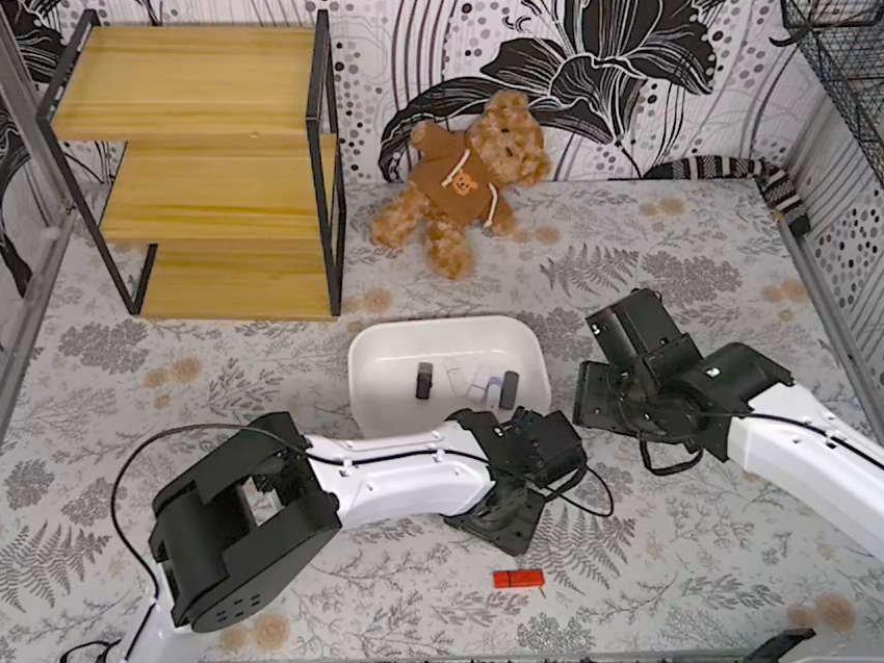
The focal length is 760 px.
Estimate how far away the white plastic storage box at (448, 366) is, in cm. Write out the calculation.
Opposite edges: (349, 378), (548, 355)
Real size: about 25.7 cm
Size in pixels = sqrt((548 - 349)^2 + (378 - 355)^2) = 200 px
Depth = focal length * real size / size in pixels = 760 * 25.7 / 200 = 97.7 cm
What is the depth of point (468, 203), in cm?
113.2
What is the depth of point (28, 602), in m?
0.841
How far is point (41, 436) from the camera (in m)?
0.964
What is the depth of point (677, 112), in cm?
118.1
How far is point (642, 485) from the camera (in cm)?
91.8
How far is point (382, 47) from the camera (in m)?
1.086
